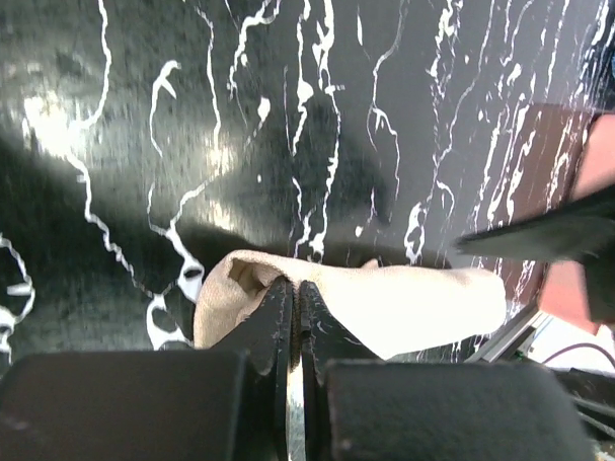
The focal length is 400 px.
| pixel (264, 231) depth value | 164 mm |
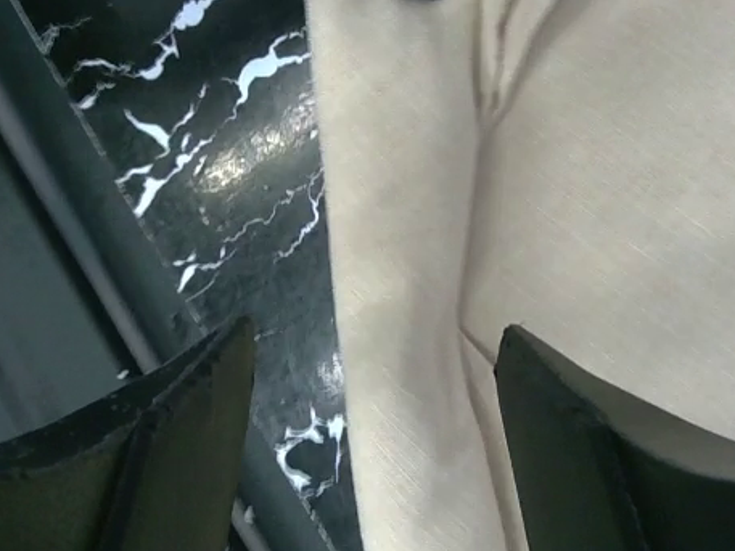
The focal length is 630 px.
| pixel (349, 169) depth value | 194 mm |
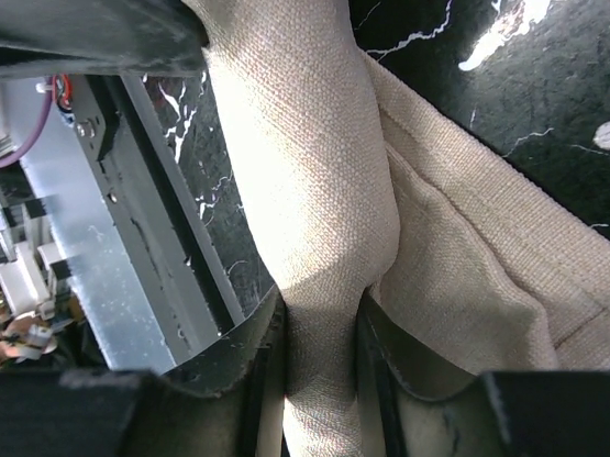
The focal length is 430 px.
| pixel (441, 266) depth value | 121 mm |
